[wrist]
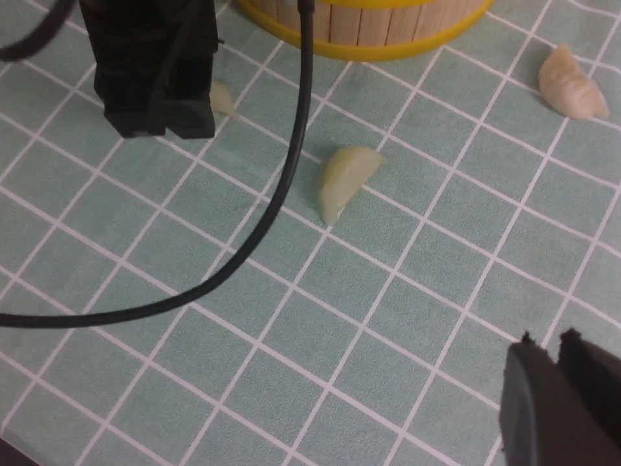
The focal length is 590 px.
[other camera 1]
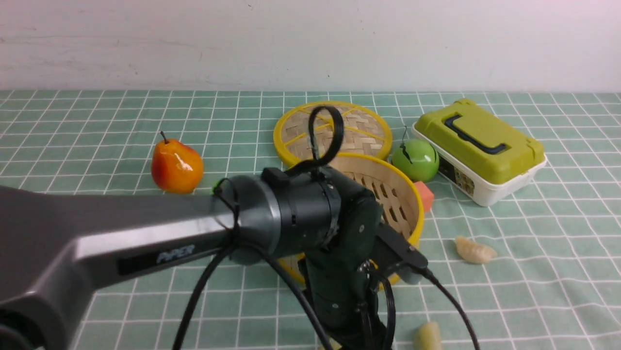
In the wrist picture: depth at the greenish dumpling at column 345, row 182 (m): 0.357
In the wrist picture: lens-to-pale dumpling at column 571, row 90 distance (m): 0.379
